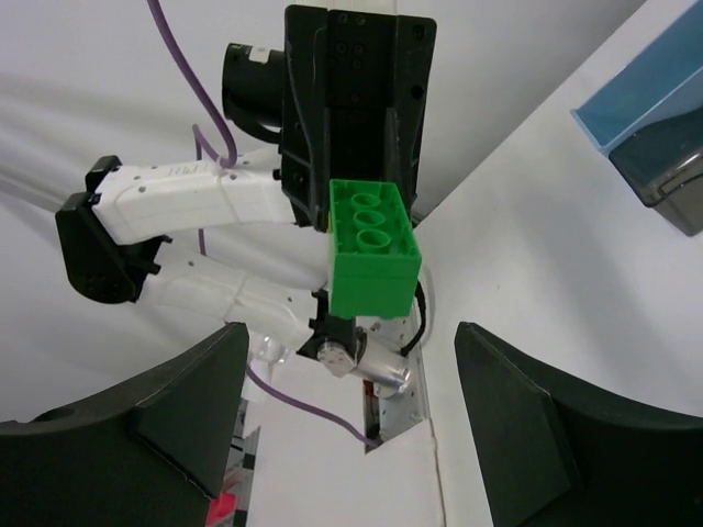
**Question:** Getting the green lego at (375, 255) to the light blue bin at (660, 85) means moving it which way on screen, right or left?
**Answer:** Right

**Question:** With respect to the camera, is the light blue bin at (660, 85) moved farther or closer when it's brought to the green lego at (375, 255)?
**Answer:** Closer

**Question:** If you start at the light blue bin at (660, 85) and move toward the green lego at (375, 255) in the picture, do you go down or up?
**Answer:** Down

